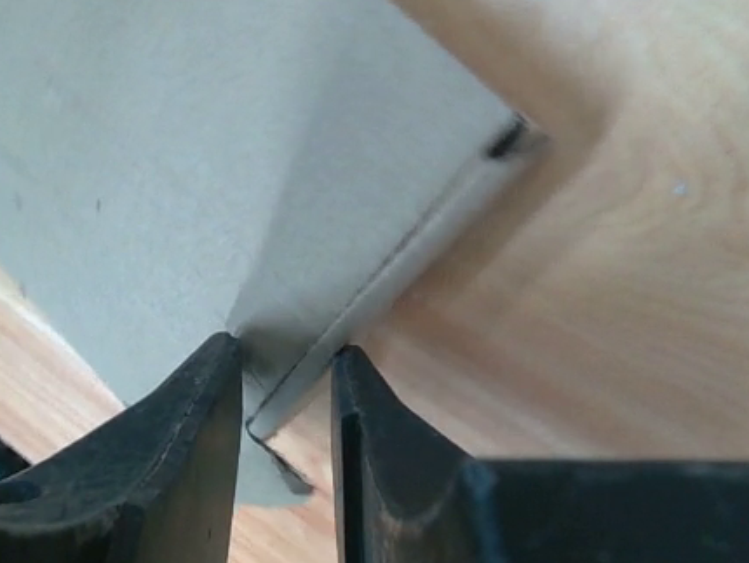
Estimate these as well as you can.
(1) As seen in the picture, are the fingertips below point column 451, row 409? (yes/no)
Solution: No.
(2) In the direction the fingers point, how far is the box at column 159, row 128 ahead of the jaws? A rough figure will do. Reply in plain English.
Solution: 4 cm from the fingertips.
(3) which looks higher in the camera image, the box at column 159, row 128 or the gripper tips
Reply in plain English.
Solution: In the camera image, the box at column 159, row 128 appears higher than the gripper tips.
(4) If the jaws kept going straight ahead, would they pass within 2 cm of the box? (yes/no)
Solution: no
